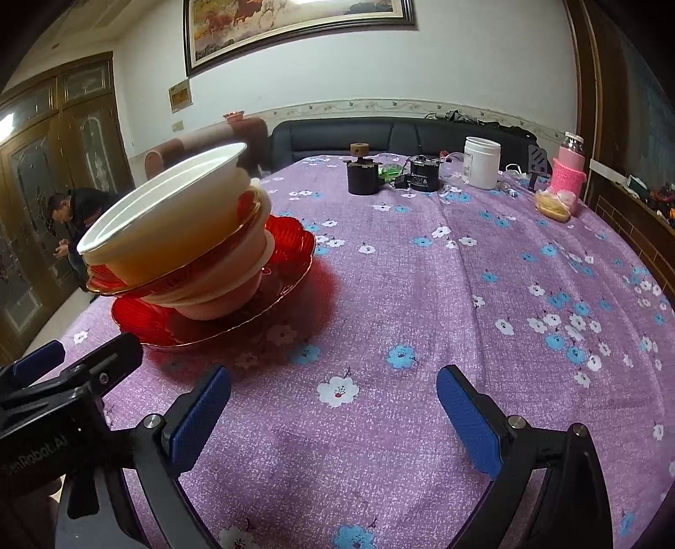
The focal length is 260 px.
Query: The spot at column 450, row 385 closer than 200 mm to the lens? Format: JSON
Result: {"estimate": true}
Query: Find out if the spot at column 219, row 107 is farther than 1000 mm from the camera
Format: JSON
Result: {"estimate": true}
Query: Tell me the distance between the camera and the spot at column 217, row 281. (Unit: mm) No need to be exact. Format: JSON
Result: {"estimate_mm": 164}
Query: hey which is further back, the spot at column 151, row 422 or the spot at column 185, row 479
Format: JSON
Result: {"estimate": "spot at column 185, row 479"}
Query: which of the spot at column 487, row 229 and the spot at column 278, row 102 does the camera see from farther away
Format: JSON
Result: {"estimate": "spot at column 278, row 102"}
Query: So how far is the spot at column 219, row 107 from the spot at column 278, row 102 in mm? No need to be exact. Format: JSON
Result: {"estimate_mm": 581}
